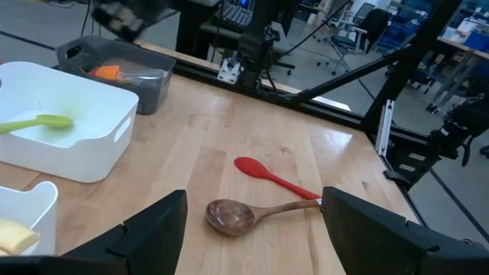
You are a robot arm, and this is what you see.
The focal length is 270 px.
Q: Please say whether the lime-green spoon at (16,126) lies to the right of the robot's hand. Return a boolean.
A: false
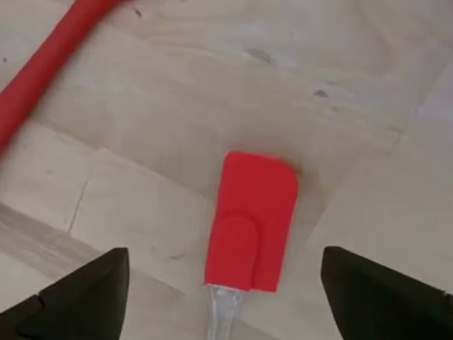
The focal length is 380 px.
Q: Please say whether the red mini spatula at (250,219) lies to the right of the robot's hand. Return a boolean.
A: true
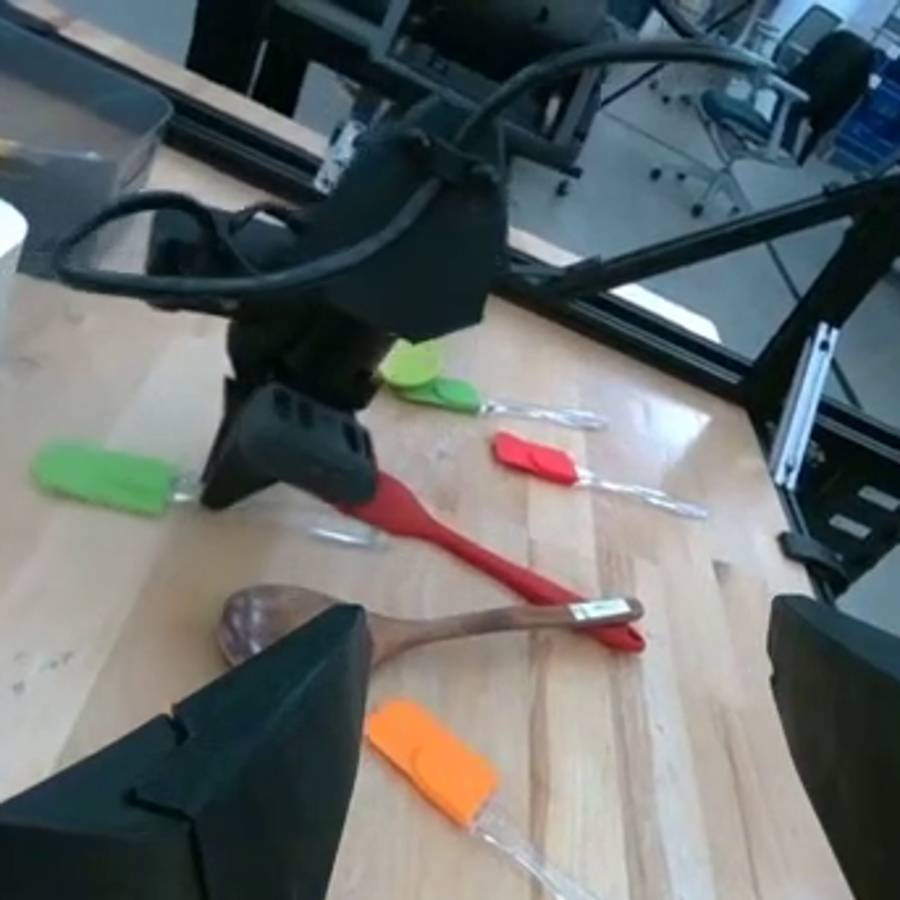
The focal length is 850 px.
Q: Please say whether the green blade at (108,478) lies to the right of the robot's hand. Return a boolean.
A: false
